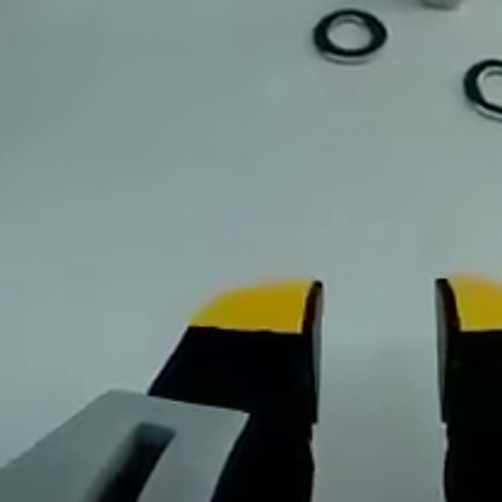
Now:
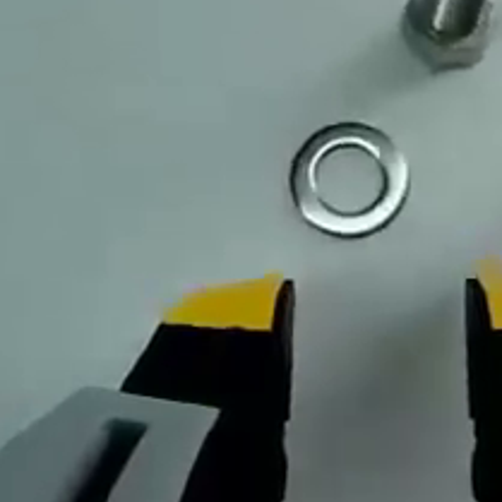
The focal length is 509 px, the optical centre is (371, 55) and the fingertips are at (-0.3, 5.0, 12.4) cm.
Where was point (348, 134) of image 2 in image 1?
[358, 18]
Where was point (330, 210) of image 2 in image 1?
[335, 49]
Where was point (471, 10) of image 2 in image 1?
out of view
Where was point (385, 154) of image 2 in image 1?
[378, 32]
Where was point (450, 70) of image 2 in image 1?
[435, 8]
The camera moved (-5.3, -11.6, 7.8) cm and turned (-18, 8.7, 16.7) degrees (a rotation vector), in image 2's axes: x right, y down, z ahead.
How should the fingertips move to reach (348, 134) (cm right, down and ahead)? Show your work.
Same point in image 1: (358, 18)
Lens distortion: small
Without the rotation = (358, 18) rotated by (18, -8.7, -16.7) degrees = (240, -134)
Parallax in y = -134 - 134 = -268 px
Pixels from centre = -134 - 55 = -189 px
Depth = (focal length * move down - pixels from centre * move ahead) / parallax = (509 * (-11.6) - (-189) * 7.8) / (-268) = (-5904.4 - (-1474.2)) / (-268) = -4430.2 / (-268) = 16.5 cm
Right of the camera = (x - centre x) * depth / focal length = (348 - 371) * 16.5 / 509 = -0.7 cm
Down from the camera = (y - centre y) * depth / focal length = (134 - 55) * 16.5 / 509 = 2.6 cm
Offset = (right, down, depth) - fingertips = (-0.7, 2.6, 16.5) - (-0.3, 5.0, 12.4) = (-0.4, -2.4, 4.1) cm
If I closed now, would that point be between the fingertips? no
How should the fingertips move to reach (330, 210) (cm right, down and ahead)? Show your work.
Same point in image 1: (335, 49)
Lens distortion: small
Without the rotation = (335, 49) rotated by (18, -8.7, -16.7) degrees = (228, -93)
Parallax in y = -93 - 210 = -303 px
Pixels from centre = -93 - 55 = -148 px
Depth = (focal length * move down - pixels from centre * move ahead) / parallax = (509 * (-11.6) - (-148) * 7.8) / (-303) = (-5904.4 - (-1154.4)) / (-303) = -4750 / (-303) = 15.7 cm
Right of the camera = (x - centre x) * depth / focal length = (330 - 371) * 15.7 / 509 = -1.3 cm
Down from the camera = (y - centre y) * depth / focal length = (210 - 55) * 15.7 / 509 = 4.8 cm
Offset = (right, down, depth) - fingertips = (-1.3, 4.8, 15.7) - (-0.3, 5.0, 12.4) = (-1.0, -0.2, 3.3) cm
If I closed now, would that point be between the fingertips? no
